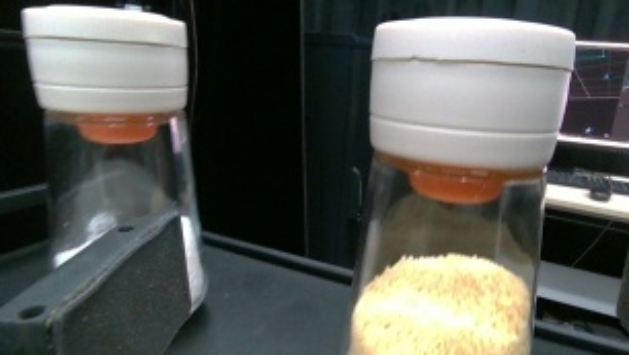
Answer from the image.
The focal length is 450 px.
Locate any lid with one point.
(471, 89)

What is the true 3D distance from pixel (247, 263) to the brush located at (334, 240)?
There isn't a brush in this view.

